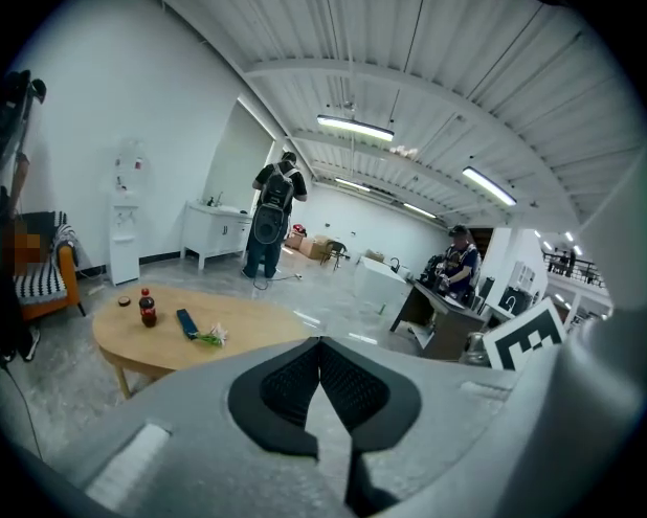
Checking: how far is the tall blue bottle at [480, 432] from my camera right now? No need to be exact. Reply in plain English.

I can't see the tall blue bottle here.

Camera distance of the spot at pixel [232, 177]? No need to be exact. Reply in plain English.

Estimated at 2.3 m.

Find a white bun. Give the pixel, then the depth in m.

This photo doesn't show any white bun.

